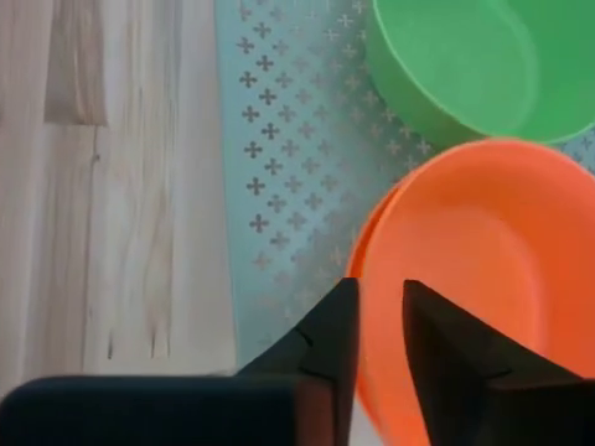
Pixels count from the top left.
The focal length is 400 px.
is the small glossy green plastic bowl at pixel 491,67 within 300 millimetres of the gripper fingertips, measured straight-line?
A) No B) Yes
B) Yes
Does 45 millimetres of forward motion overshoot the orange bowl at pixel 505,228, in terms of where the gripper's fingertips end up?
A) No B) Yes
A) No
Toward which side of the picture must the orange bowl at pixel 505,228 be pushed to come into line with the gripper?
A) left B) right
A) left
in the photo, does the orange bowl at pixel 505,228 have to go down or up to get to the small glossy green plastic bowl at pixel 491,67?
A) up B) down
A) up
